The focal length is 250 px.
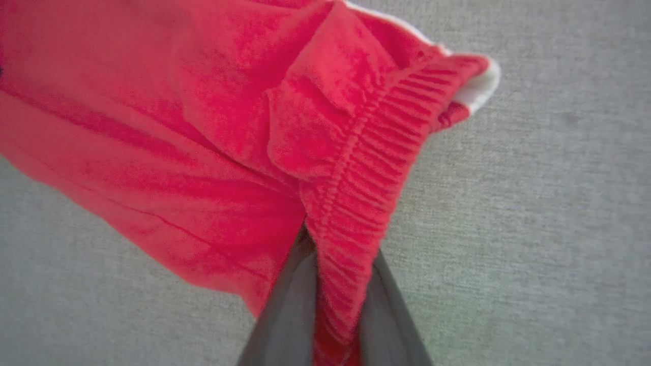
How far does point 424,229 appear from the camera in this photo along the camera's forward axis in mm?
103

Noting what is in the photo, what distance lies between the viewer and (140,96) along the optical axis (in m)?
0.13

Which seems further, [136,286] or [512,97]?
[136,286]

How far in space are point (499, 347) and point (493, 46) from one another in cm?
12.2

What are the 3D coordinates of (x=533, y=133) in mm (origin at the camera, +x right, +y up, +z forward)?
(81, 19, 98)

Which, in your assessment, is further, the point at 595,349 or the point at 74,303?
the point at 74,303

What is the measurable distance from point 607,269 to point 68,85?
27.5cm

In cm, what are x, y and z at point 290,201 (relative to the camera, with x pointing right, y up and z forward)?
(-1.5, -0.8, 10.8)

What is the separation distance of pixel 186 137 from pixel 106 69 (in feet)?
0.23

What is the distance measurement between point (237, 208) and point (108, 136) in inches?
3.41

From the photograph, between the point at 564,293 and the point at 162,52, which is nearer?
the point at 564,293

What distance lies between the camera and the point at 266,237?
0.11 meters

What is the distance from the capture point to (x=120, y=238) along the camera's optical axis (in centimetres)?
13.2

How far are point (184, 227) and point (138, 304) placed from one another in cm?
5.4

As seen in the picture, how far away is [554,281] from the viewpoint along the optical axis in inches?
3.69

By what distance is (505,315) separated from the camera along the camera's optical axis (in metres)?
0.10

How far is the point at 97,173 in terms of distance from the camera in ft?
0.43

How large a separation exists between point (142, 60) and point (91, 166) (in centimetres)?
6.3

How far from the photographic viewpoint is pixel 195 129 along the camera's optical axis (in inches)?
4.72

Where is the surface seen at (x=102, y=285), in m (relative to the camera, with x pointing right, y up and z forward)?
(-0.124, -0.058, 0.135)

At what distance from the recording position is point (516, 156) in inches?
3.87
